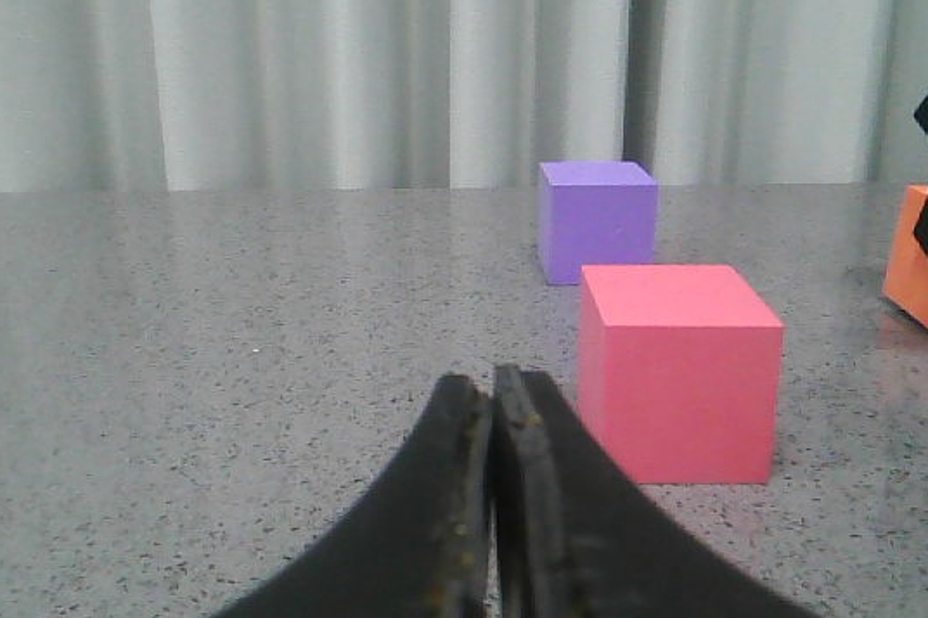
Thinking about the red-pink cube at (683, 343), would the purple cube at (598, 206) need to go farther away from the camera or closer to the camera to end up in the same spot? closer
Quick one: the red-pink cube at (683, 343) wider than 5 centimetres? Answer yes or no. yes
As seen in the frame, should the red-pink cube at (683, 343) be carried up or down to reach the purple cube at (598, 206)? up
